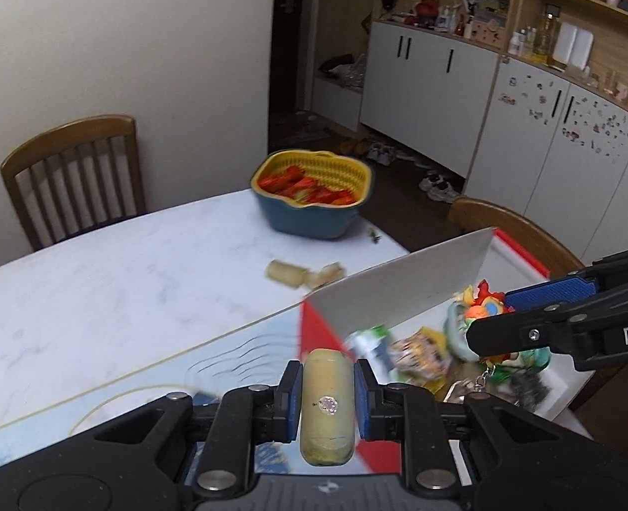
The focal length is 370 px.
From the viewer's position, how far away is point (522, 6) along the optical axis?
4.661ft

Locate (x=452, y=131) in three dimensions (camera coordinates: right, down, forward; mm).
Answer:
(824, -757, 2068)

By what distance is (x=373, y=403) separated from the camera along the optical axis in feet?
0.32

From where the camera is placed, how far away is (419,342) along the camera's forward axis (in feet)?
1.13

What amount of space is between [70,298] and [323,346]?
372mm

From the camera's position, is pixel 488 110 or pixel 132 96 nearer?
pixel 132 96

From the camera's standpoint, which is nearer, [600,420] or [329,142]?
[600,420]

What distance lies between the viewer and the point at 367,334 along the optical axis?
1.234 ft

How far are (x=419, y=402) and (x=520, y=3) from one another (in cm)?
216.3

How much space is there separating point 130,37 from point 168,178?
21.36 inches

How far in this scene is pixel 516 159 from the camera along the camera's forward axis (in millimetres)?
1762

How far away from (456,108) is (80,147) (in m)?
1.93

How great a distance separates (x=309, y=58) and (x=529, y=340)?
127.65 inches

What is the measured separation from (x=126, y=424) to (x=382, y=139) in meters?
2.85

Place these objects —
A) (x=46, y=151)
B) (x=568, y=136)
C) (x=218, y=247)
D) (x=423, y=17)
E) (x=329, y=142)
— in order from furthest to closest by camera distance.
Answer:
(x=329, y=142) → (x=423, y=17) → (x=568, y=136) → (x=46, y=151) → (x=218, y=247)

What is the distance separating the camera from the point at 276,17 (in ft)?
8.55

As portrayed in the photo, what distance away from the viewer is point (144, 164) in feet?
3.93

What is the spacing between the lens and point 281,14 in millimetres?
2614

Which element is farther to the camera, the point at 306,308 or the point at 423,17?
the point at 423,17

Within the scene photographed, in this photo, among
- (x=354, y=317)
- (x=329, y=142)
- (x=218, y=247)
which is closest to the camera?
(x=354, y=317)

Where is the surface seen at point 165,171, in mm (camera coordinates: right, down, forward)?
(-537, -308, 1262)

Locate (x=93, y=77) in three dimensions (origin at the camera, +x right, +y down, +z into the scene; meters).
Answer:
(-0.681, -0.561, 0.917)

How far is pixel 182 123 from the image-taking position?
1.20 meters
